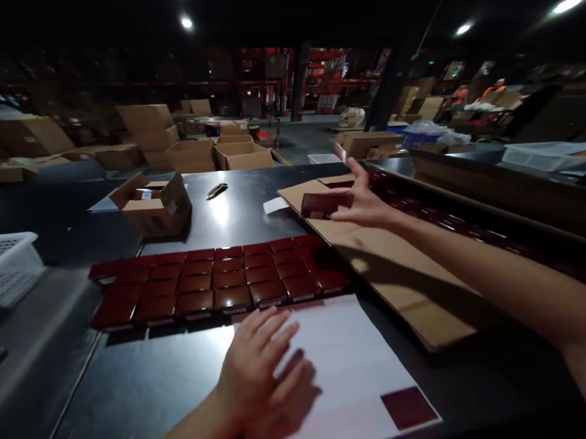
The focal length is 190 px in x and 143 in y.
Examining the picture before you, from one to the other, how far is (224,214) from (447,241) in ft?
1.944

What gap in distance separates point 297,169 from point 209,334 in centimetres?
101.4

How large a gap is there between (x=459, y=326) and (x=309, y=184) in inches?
22.55

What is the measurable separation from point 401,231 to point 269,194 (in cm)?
60.9

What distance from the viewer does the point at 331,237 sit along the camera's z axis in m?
0.498

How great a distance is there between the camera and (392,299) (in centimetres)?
36.7

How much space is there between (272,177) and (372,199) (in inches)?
29.75

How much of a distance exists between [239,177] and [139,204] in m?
0.572

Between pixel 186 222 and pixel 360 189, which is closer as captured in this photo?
pixel 360 189

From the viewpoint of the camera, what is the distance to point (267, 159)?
211.7cm

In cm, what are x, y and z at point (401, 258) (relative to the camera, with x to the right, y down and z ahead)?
(21.0, 10.1, 42.0)

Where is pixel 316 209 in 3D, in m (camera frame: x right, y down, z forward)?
(0.040, -0.025, 0.352)

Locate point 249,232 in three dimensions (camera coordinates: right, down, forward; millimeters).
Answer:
(-138, 54, 596)

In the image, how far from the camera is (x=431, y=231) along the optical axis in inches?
11.58

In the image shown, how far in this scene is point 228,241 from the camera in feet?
1.778

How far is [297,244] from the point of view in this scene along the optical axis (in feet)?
1.555

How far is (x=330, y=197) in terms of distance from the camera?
1.133 ft

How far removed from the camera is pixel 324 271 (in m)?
0.408

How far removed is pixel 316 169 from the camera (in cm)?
114.3
